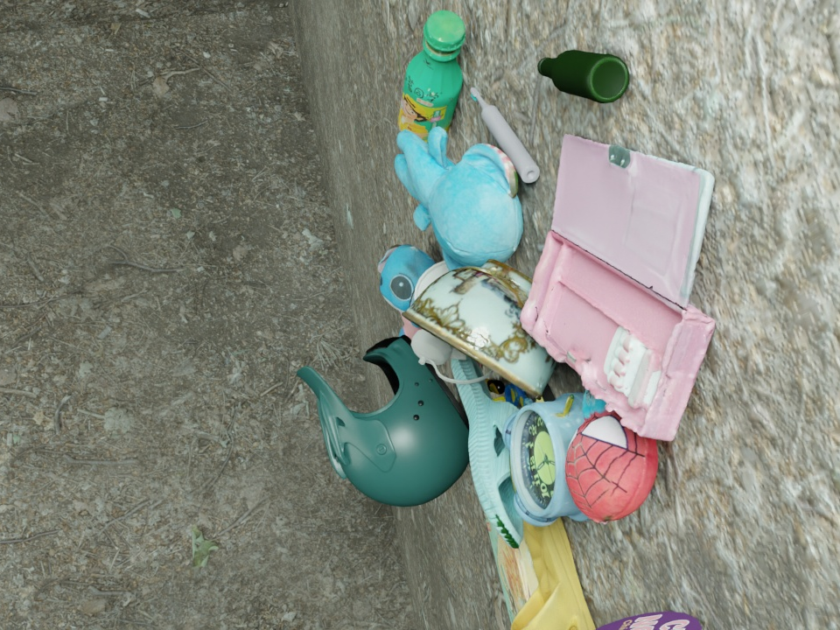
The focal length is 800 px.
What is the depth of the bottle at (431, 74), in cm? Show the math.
Opposite edges: (445, 10), (423, 138)
Actual size parallel to the image plane ≈ 15.5 cm
Size in pixels = √((445 - 423)² + (138 - 10)²) = 130 px
Depth = focal length · actual size / size in pixels = 800 · 15.5 / 130 = 95.4 cm
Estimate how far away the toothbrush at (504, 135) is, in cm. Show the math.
Opposite edges: (472, 87), (535, 182)
Actual size parallel to the image plane ≈ 11.7 cm
Size in pixels = √((535 - 472)² + (182 - 87)²) = 114 px
Depth = focal length · actual size / size in pixels = 800 · 11.7 / 114 = 82.1 cm
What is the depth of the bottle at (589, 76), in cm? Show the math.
Opposite edges: (539, 61), (628, 87)
Actual size parallel to the image plane ≈ 6.9 cm
Size in pixels = √((628 - 539)² + (87 - 61)²) = 93 px
Depth = focal length · actual size / size in pixels = 800 · 6.9 / 93 = 59.4 cm
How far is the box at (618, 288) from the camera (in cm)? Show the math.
Opposite edges: (693, 166), (629, 429)
Actual size parallel to the image plane ≈ 20.0 cm
Size in pixels = √((693 - 629)² + (429 - 166)²) = 271 px
Depth = focal length · actual size / size in pixels = 800 · 20.0 / 271 = 59.0 cm
